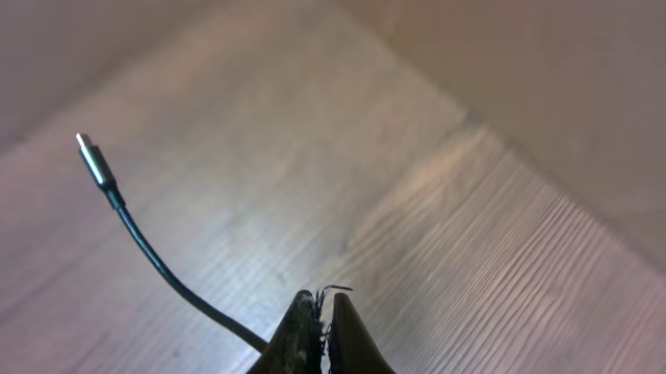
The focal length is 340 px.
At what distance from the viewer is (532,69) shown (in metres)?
0.359

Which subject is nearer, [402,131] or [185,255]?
[185,255]

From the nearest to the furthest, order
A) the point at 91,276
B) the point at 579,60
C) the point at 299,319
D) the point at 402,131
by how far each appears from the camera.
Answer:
the point at 299,319 → the point at 579,60 → the point at 91,276 → the point at 402,131

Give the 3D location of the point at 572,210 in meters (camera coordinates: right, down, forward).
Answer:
(0.325, 0.033, 0.446)

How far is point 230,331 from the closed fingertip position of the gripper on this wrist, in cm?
32.1

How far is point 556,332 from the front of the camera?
0.397m

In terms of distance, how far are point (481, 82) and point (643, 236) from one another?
276mm

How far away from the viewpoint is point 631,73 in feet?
0.979

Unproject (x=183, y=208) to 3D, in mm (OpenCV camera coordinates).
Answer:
(-176, 28, 407)

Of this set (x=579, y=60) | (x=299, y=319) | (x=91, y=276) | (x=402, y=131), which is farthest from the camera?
(x=402, y=131)

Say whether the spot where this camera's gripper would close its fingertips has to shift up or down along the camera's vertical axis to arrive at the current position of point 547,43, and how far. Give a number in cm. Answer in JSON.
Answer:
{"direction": "up", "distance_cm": 17.5}

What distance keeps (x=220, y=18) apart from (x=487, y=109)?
40.3 centimetres

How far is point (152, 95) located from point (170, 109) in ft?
0.111

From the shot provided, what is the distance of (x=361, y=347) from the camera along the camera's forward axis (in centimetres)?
6.4

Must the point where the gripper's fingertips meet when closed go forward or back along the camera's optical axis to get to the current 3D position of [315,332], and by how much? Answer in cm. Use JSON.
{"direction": "back", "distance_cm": 2.4}

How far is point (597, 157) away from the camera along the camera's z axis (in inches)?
14.86

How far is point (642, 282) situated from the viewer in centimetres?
42.5

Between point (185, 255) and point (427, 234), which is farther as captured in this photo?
point (427, 234)

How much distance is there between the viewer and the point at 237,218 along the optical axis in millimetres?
408

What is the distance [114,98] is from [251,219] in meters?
0.250

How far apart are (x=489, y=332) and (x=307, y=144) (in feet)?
1.040

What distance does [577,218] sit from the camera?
44.3 cm

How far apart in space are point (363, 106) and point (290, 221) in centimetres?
19.0

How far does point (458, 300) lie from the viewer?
0.399m

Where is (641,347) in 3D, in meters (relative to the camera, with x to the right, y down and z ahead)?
(0.372, 0.194, 0.400)

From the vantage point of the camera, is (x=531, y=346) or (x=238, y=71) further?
(x=238, y=71)

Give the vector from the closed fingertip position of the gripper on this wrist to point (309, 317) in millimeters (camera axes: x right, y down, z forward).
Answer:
(-4, -5, -18)
